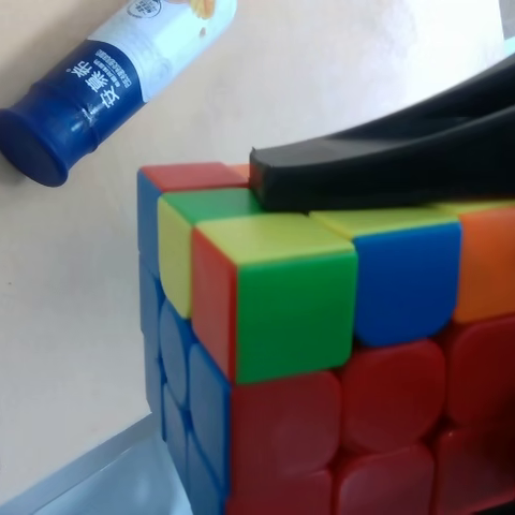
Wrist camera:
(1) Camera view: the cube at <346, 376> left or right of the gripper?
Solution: right
